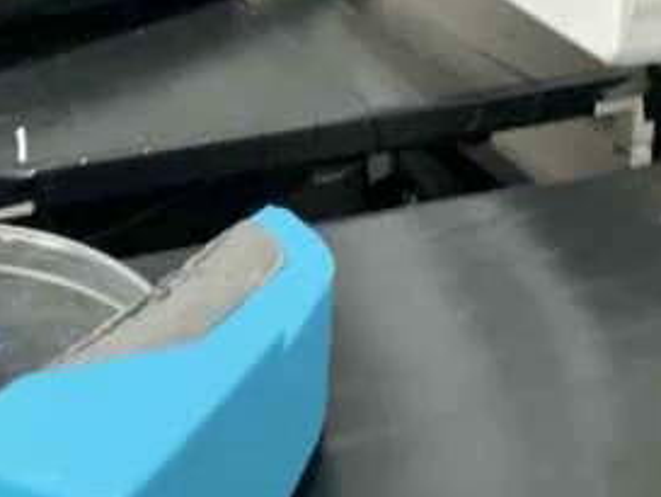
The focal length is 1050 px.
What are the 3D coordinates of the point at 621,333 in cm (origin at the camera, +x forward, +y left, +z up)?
(19.1, -5.0, -1.4)

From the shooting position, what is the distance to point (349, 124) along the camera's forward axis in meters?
0.315

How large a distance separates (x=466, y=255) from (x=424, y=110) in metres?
0.115

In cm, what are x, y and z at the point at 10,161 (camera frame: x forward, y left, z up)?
(29.4, 9.1, 2.5)

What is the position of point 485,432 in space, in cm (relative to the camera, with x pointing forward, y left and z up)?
(16.9, -2.3, -2.8)

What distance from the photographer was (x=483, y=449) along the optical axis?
165 mm

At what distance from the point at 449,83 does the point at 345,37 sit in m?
0.065

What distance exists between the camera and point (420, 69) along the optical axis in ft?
1.159

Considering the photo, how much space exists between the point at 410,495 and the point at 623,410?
0.127 ft

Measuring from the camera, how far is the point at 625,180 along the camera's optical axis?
0.245 m

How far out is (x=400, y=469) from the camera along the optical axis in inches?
6.36

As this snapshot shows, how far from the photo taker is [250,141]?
1.000 feet

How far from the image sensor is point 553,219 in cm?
22.8

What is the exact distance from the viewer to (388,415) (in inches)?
6.77

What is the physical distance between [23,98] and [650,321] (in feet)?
0.737

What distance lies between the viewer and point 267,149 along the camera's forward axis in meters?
0.307
